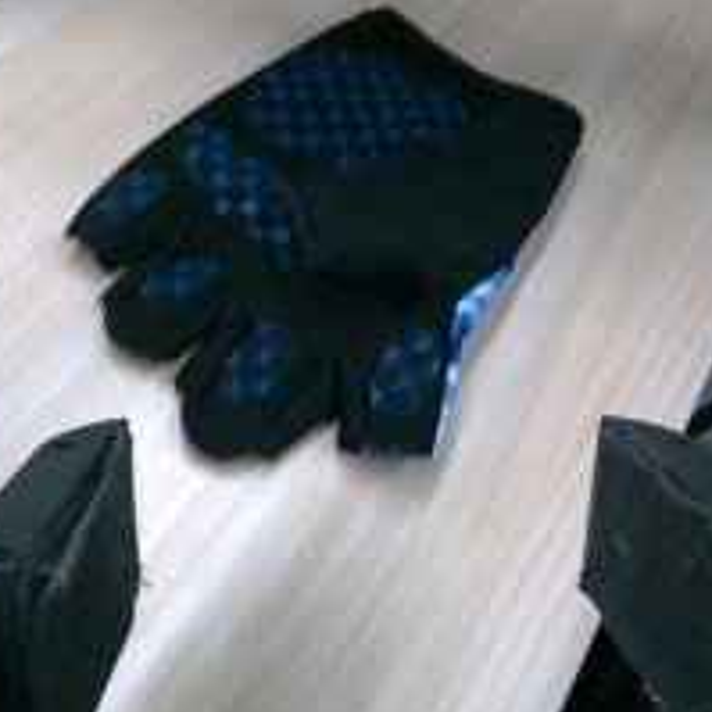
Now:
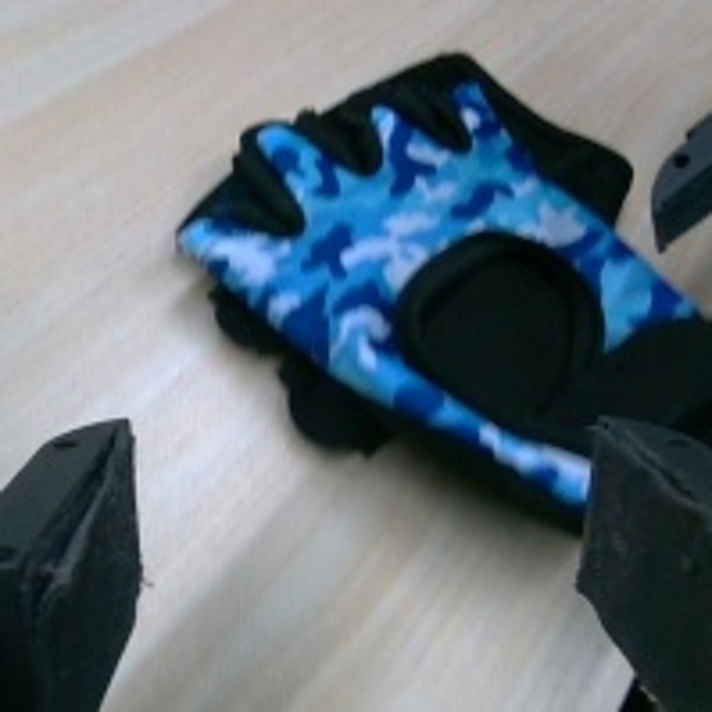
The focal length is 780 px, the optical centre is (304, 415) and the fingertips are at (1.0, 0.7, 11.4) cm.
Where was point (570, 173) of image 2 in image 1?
[508, 128]
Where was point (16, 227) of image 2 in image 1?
out of view
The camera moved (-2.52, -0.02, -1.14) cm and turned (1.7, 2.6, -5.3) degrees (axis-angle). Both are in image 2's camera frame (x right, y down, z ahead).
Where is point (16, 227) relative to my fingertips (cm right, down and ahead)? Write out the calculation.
Same point in image 1: out of view, so can't triangulate
Depth ≈ 17.7 cm
Right of the camera = (x - centre x) × depth / focal length = (16 - 304) × 17.7 / 780 = -6.5 cm
Down from the camera = (y - centre y) × depth / focal length = (227 - 415) × 17.7 / 780 = -4.3 cm
Offset = (right, down, depth) - fingertips = (-6.5, -4.3, 17.7) - (1.0, 0.7, 11.4) = (-7.5, -5.0, 6.3) cm
Would closing now pinch that exact spot? no
